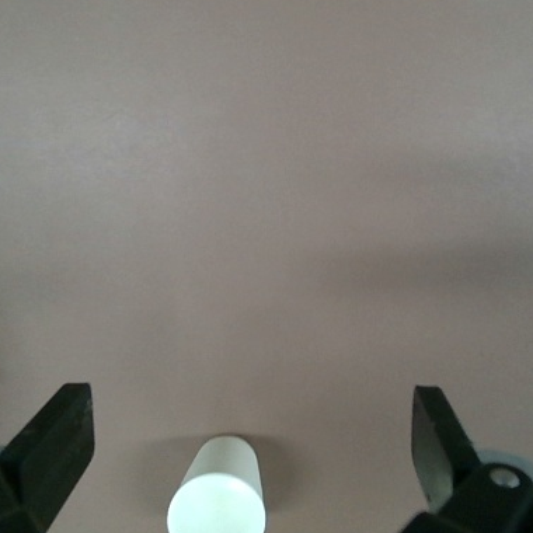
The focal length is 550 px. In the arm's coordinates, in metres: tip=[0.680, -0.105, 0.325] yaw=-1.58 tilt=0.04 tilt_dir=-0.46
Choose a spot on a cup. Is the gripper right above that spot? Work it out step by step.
Cup: at (218, 501)
Going straight down, the gripper lands at: (269, 259)
Error right in the image ≈ -0.041 m
Error up in the image ≈ -0.178 m
Image right, in the arm's axes = (cos(yaw), sin(yaw)) = (cos(-1.58), sin(-1.58)) = (-0.009, -1.000)
Image up, in the arm's axes = (-sin(yaw), cos(yaw)) = (1.000, -0.009)
Move = error right × image right + error up × image up = -0.041 × (-0.009, -1.000) + (-0.178) × (1.000, -0.009) = (-0.178, 0.043) m
Goal = tip + move = (0.680, -0.105) + (-0.178, 0.043) = (0.502, -0.062) m
Length of the move = √((-0.178)² + 0.043²) = 0.183 m
Lined up (within 0.02 m)? 0.183 ≥ 0.02, so no
